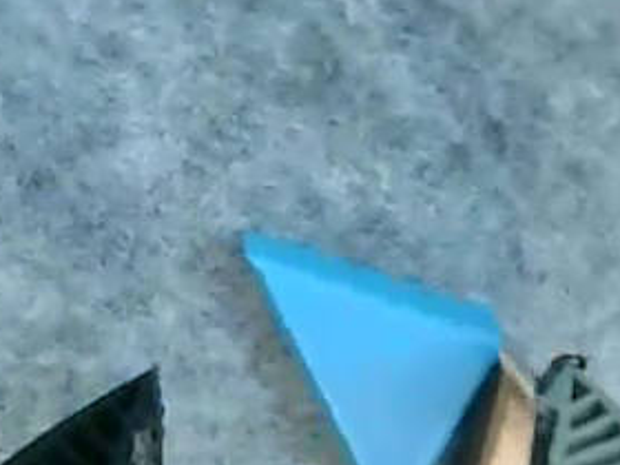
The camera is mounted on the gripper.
Measured from the camera, the blue triangle at (x=381, y=335) is 12.3 centimetres away.
From the viewpoint of this photo, the point at (x=554, y=324) is 13.5 centimetres away.
Along the camera's viewing axis, the point at (x=342, y=27) is 11.8 centimetres out.
